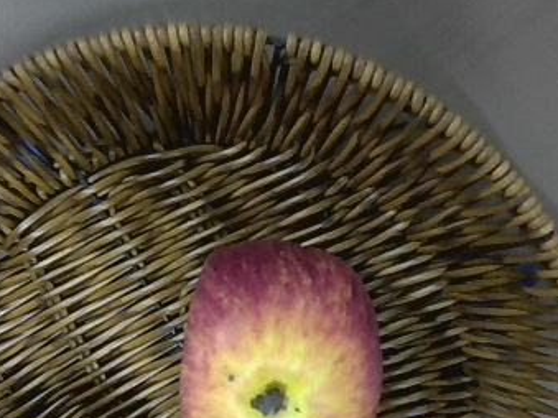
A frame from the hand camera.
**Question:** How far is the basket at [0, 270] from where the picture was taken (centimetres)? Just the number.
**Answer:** 23.2

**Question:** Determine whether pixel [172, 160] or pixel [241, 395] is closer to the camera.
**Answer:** pixel [241, 395]

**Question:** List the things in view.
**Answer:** apple, wicker basket, gray surface

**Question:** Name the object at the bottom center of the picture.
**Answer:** a red and yellow apple

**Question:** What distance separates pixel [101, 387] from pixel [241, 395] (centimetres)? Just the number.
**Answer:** 8.4

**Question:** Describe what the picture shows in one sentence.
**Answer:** A red and yellow apple sits in a brown woven wicker basket on a gray surface.

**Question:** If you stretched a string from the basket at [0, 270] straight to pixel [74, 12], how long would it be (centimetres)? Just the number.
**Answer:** 8.0

